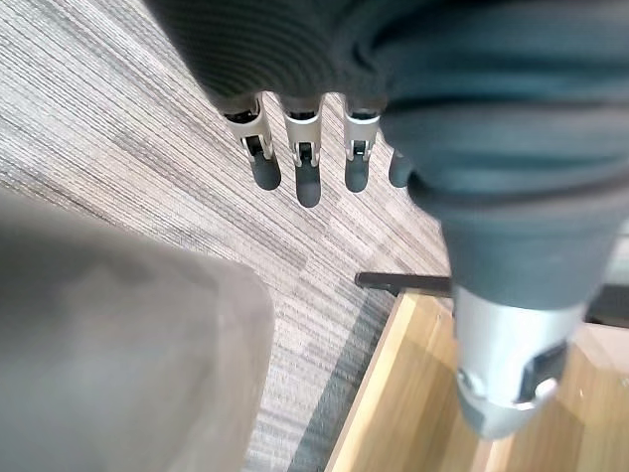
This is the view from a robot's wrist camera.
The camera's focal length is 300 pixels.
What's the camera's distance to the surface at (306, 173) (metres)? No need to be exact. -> 0.14 m.
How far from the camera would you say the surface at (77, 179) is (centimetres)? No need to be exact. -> 33 cm.
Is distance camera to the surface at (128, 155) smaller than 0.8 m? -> Yes.
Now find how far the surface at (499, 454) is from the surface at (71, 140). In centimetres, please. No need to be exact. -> 55 cm.
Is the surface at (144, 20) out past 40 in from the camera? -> No.
